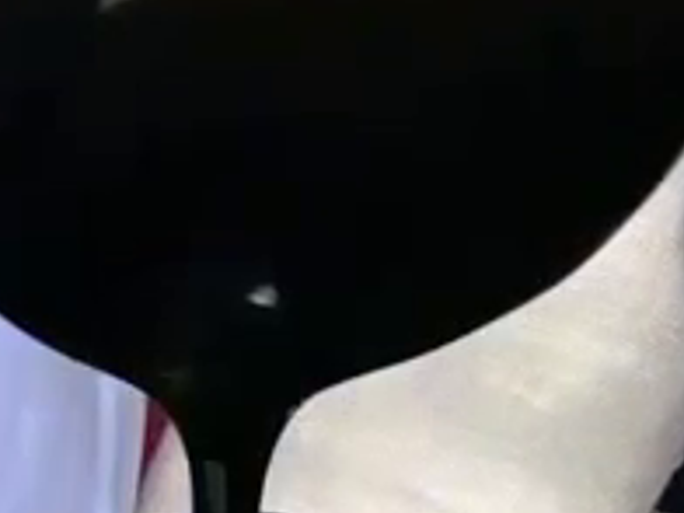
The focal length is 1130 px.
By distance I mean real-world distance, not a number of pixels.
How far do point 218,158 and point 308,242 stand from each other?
0.034 feet

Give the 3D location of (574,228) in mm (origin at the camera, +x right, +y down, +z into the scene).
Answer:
(18, -2, 99)

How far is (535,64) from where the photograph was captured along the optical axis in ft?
0.302

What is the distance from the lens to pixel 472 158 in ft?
0.310

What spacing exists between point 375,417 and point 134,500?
3.6 centimetres

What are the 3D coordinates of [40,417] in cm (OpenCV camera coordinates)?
(-4.5, 2.4, 16.3)

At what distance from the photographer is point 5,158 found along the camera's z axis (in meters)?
0.086

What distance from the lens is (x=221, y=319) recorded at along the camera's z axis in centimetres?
9.5

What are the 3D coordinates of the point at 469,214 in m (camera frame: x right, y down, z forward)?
(0.010, -0.003, 0.096)

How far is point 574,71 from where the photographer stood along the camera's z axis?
0.093 metres

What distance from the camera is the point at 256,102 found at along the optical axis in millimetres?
89

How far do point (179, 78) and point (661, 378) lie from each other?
0.065 metres

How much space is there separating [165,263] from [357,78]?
0.021 meters

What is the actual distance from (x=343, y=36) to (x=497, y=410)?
57 mm

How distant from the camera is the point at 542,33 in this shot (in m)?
0.091

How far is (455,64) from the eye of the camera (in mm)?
91

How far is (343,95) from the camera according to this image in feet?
0.295
